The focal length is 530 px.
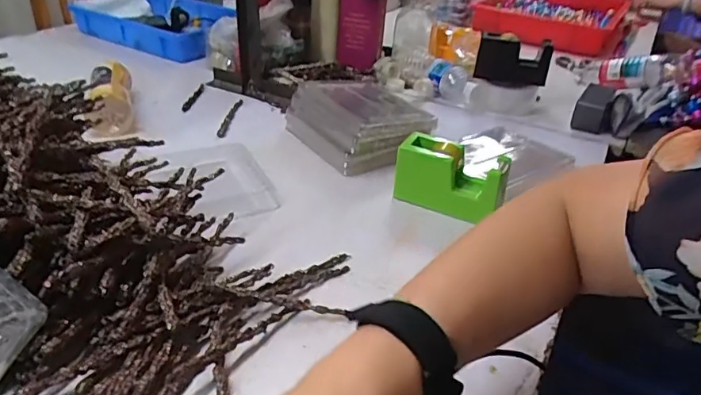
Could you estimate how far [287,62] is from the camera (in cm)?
98.4

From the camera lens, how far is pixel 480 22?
55.19 inches

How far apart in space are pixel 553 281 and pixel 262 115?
2.044ft

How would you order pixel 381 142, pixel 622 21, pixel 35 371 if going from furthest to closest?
1. pixel 622 21
2. pixel 381 142
3. pixel 35 371

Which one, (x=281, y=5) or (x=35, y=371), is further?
(x=281, y=5)

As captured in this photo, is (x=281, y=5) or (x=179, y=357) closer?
(x=179, y=357)

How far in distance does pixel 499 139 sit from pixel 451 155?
0.27 metres

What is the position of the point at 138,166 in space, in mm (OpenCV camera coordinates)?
(-223, -32, 560)

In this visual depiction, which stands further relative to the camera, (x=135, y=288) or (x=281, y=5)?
(x=281, y=5)

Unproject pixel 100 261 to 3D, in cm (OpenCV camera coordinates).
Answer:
(-20.5, 5.2, 43.5)

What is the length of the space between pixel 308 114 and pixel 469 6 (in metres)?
1.06

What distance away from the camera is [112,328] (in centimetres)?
42.7

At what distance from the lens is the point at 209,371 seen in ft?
1.38

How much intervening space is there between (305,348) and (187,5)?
3.302 feet

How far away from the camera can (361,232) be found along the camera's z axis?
24.19 inches

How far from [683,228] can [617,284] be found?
74 mm

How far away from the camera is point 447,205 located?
643 mm

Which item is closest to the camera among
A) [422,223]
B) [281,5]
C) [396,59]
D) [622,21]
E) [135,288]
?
[135,288]

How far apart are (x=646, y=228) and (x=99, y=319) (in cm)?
40.4

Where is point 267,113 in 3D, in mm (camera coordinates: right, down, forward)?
(-138, -140, 884)

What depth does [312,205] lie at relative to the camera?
0.65 meters

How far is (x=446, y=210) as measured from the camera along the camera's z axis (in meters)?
0.65

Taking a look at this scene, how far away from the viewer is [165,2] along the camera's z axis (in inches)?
49.65
